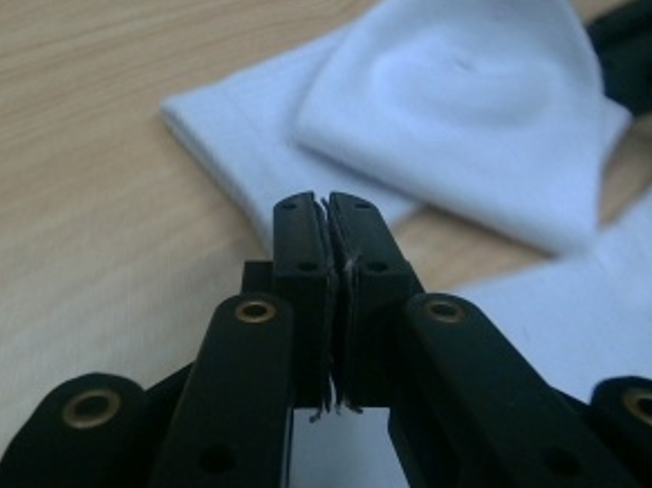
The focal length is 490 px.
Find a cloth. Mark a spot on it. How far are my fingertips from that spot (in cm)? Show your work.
Where the fingertips would meet: pixel (319, 247), depth ~ 11.2 cm
Cloth: pixel (500, 160), depth ~ 13.5 cm
Forward = object depth - fingertip depth = 13.5 - 11.2 = 2.3 cm
Right of the fingertips ~ 5.3 cm
Down from the fingertips ~ -2.3 cm
Distance = sqrt(forward**2 + right**2 + down**2) = sqrt(2.3**2 + 5.3**2 + (-2.3)**2) = 6.2 cm
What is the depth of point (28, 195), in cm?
13.8
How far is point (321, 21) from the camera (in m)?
0.180
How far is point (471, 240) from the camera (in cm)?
13.8
